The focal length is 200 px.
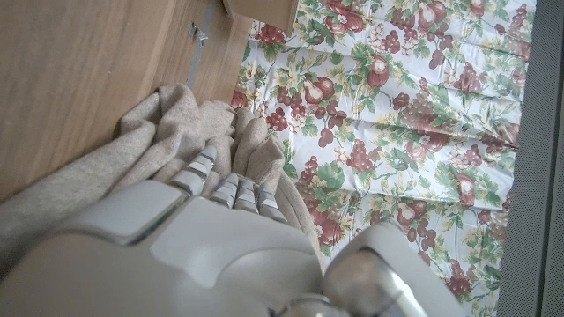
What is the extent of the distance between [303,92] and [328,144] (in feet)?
0.519

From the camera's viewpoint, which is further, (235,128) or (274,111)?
(274,111)

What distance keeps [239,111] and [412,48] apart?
571 millimetres

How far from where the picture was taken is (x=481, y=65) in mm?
611

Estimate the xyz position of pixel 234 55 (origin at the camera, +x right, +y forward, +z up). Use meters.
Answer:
(-0.109, 0.443, 0.228)

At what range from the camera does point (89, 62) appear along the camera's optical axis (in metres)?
0.116

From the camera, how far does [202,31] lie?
25.2 cm

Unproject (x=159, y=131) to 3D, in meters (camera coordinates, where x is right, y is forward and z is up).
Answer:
(-0.100, 0.159, 0.025)

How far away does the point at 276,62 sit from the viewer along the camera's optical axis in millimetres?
564

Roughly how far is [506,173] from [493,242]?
19.9 centimetres

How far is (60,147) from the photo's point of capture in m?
0.111

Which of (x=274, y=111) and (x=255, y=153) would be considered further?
(x=274, y=111)

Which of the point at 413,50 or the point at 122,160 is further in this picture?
the point at 413,50

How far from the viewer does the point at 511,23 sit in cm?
62.4

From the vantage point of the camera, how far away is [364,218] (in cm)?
55.8

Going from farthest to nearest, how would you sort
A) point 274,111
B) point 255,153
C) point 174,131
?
1. point 274,111
2. point 255,153
3. point 174,131

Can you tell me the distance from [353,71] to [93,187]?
599mm

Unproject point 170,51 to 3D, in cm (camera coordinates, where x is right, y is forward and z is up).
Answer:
(-11.2, 19.5, 10.4)

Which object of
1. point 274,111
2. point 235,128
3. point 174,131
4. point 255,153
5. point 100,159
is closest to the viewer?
point 100,159

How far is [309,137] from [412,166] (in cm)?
32.5

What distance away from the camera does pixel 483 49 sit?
614mm

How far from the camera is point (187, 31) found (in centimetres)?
21.7

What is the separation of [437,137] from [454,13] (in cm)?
35.6
